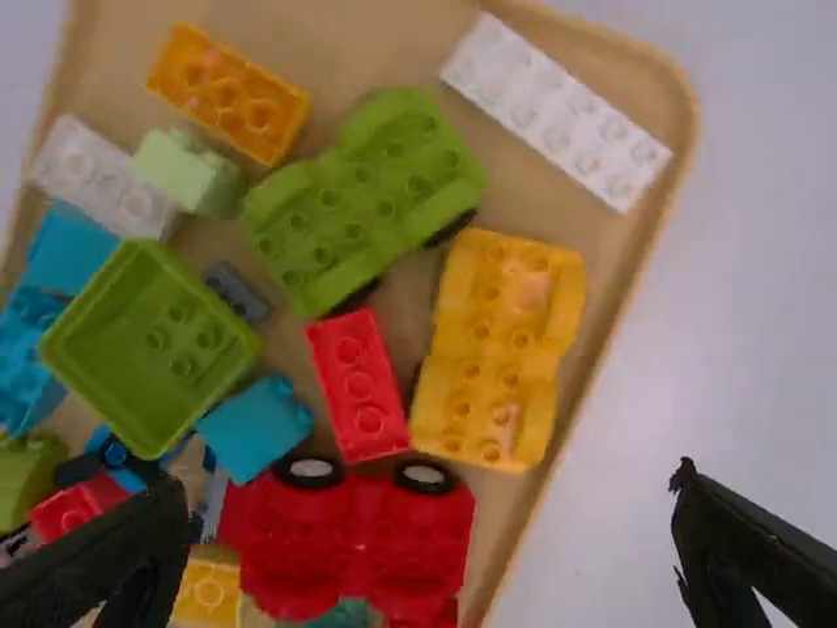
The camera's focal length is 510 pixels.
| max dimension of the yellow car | 9.5 centimetres. |
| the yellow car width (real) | 5.3 centimetres. |
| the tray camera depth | 21.9 centimetres. |
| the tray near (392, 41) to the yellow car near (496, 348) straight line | 13.9 centimetres. |
